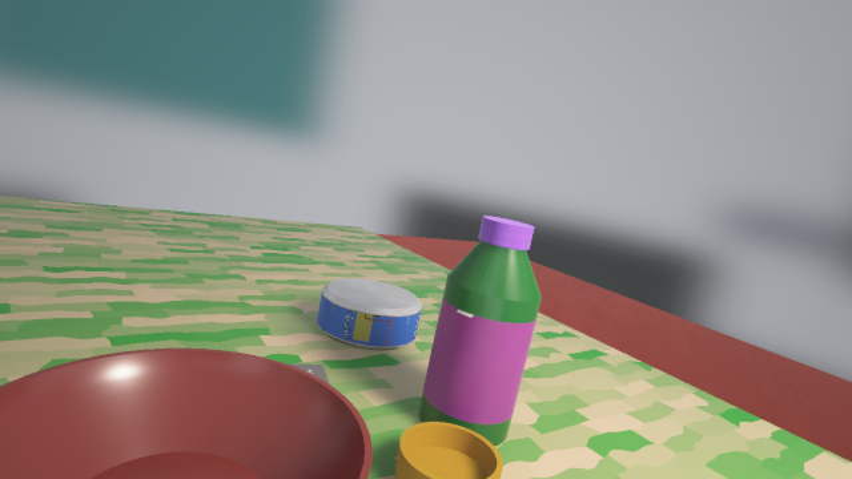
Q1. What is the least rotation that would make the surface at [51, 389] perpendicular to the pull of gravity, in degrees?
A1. 56

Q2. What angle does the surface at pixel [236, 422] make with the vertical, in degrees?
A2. 47

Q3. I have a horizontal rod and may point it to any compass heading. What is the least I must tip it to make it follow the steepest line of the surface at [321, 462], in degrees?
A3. 46

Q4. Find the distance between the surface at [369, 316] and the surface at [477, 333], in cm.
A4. 12.8

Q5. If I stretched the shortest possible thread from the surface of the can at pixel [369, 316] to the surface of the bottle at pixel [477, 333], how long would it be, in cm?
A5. 7.0

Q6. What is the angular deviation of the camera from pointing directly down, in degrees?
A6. 81

